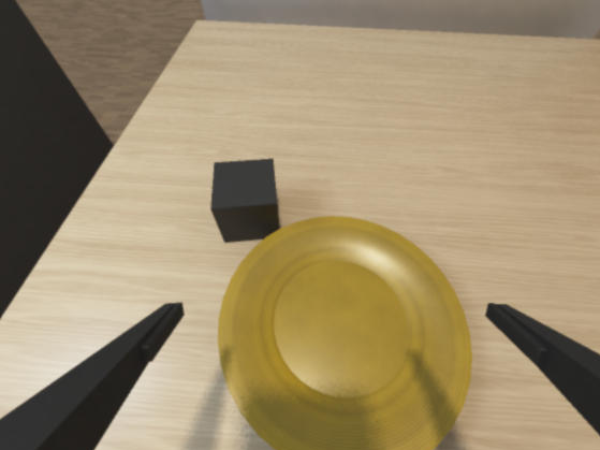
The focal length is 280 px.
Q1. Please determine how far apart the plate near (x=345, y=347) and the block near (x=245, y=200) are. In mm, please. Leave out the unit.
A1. 131

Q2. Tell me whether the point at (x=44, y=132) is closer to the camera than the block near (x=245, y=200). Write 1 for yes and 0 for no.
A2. 0

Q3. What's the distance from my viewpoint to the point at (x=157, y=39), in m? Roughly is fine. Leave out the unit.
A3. 2.14

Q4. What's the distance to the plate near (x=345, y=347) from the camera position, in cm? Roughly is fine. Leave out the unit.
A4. 20

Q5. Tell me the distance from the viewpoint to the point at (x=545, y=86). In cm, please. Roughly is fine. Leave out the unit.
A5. 41

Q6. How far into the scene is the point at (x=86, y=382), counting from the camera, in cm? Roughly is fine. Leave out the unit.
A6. 6

